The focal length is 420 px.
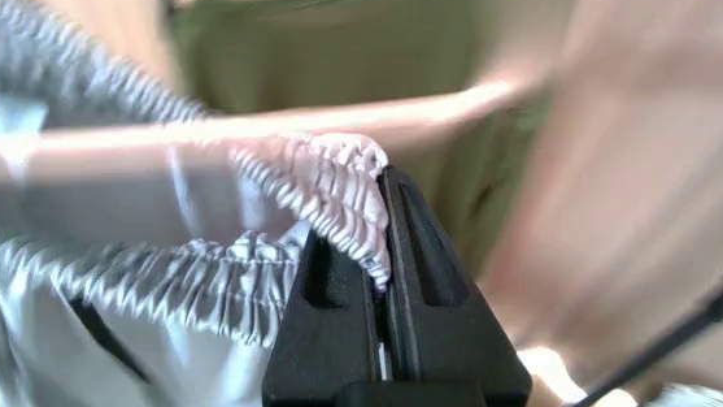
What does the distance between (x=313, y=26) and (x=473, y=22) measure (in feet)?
0.544

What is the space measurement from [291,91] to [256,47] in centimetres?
5.6

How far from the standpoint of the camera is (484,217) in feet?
2.276

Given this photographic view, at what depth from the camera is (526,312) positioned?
983mm

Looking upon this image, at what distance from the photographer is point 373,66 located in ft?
1.385

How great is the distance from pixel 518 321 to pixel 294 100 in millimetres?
830

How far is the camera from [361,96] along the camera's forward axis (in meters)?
0.441

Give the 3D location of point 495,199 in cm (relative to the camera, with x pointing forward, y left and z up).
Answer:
(66.1, -20.4, 0.7)

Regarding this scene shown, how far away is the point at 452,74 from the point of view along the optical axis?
1.502 ft

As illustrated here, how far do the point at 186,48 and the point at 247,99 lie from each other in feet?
0.239

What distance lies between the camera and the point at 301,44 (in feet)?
1.277

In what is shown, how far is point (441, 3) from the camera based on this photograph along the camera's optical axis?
402 millimetres

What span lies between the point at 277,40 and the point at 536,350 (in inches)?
37.36

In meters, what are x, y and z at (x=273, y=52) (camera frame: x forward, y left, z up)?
(0.390, 0.083, 0.142)

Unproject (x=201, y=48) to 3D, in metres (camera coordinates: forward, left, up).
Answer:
(0.379, 0.148, 0.144)

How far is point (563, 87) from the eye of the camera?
1.913 feet

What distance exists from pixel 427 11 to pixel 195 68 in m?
0.229

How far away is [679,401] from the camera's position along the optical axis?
69.7cm
